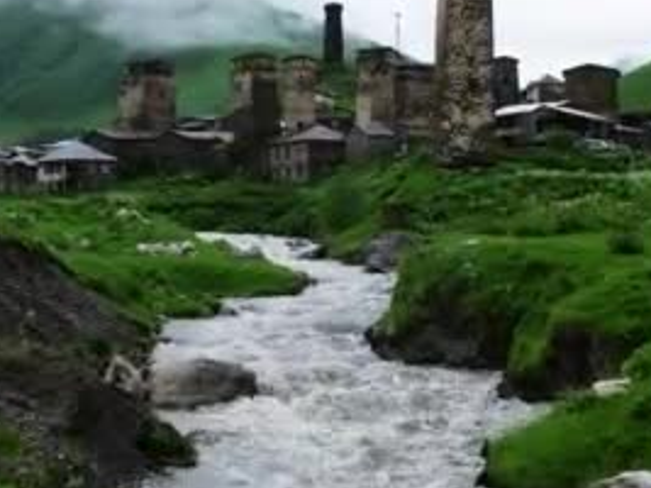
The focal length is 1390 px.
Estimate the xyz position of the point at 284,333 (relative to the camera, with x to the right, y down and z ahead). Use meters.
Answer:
(-1.23, 2.67, 41.84)

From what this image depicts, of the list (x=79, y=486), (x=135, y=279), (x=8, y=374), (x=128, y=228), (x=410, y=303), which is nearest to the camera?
(x=79, y=486)

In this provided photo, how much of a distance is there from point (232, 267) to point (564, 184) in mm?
17741

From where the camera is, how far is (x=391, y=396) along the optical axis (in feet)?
101

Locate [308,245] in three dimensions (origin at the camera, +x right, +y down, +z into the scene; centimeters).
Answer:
(-93, 7, 7726)

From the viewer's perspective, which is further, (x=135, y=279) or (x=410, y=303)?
(x=135, y=279)

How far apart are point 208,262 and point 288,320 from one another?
1347 centimetres

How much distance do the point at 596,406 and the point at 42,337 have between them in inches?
507

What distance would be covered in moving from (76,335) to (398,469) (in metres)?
11.5

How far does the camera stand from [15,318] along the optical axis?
99.8ft

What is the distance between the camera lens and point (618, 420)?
22114 millimetres

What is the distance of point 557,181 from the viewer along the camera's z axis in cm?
6637

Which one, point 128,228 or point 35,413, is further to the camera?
point 128,228

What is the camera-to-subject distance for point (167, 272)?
55059 millimetres

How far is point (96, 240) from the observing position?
6429 cm

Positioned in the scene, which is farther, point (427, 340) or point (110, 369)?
point (427, 340)

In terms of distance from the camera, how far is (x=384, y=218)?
69.2m

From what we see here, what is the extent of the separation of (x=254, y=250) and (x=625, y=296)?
1478 inches

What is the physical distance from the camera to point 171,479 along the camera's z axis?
24.1 meters

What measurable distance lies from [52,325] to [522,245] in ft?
44.5

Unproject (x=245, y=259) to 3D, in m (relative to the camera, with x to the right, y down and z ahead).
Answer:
(-3.43, 0.68, 60.03)

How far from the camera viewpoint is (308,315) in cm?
4562

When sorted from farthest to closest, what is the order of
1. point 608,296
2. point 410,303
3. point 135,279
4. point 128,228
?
point 128,228, point 135,279, point 410,303, point 608,296
